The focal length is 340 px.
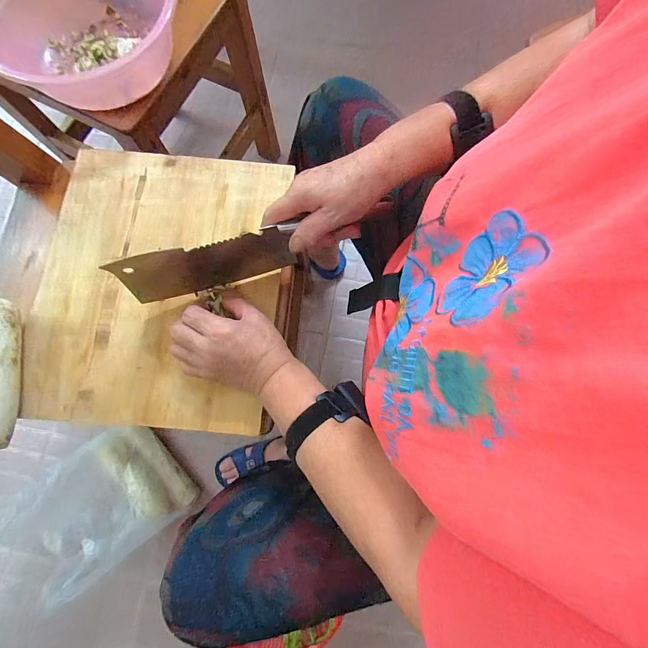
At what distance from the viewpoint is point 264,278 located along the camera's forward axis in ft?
1.41

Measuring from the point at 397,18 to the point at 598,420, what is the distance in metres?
1.47

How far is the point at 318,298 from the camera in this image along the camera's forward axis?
0.87 m

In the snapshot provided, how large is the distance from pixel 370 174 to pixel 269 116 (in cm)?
66.8

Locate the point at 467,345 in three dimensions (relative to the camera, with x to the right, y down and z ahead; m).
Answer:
(0.075, 0.011, 0.177)

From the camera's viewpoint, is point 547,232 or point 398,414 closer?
point 547,232

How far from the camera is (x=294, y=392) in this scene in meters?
0.32

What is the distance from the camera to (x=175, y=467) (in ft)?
2.51

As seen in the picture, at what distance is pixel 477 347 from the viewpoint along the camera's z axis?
0.564 feet

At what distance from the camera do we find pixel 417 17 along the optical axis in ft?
3.83

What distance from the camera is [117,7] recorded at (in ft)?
1.75

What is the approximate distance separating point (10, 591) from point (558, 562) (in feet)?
3.42

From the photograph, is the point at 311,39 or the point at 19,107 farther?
the point at 311,39

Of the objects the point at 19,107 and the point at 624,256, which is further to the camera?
the point at 19,107

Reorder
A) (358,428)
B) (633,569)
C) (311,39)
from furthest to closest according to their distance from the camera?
(311,39), (358,428), (633,569)

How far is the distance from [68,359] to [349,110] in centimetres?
46.0

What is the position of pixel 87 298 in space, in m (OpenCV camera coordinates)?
(-0.293, -0.031, 0.423)

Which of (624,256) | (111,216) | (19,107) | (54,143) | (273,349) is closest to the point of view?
(624,256)

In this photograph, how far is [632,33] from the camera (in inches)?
6.32

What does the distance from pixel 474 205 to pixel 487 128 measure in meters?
0.13

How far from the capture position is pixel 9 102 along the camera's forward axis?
25.43 inches

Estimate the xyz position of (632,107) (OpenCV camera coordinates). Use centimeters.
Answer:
(13.3, -9.3, 14.7)

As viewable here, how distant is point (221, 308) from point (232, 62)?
0.56 meters
